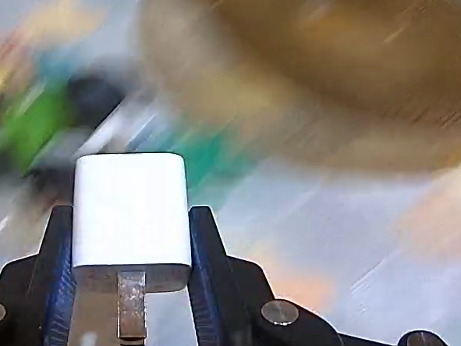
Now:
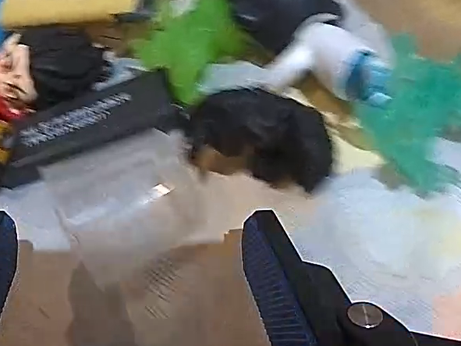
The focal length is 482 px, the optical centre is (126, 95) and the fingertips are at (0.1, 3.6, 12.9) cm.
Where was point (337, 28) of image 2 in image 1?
[146, 106]
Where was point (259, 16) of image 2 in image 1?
[86, 101]
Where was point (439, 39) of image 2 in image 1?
[221, 114]
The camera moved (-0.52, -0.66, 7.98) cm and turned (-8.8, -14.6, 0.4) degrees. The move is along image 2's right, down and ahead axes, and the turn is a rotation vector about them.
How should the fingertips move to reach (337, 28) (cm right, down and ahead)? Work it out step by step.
In image 1: (146, 106)
Lens distortion: too large to triangulate
Depth by eye ≈ 14.9 cm
Right of the camera ≈ 7.1 cm
Down from the camera ≈ -2.3 cm
Offset = (right, down, depth) - fingertips = (7.1, -2.3, 14.9) - (0.1, 3.6, 12.9) = (7.0, -5.9, 2.0) cm
If I closed now, would that point be between the fingertips? no
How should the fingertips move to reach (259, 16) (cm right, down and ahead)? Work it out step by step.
In image 1: (86, 101)
Lens distortion: too large to triangulate
Depth by eye ≈ 15.8 cm
Right of the camera ≈ 4.5 cm
Down from the camera ≈ -2.7 cm
Offset = (right, down, depth) - fingertips = (4.5, -2.7, 15.8) - (0.1, 3.6, 12.9) = (4.4, -6.3, 2.9) cm
If I closed now, would that point be between the fingertips? no
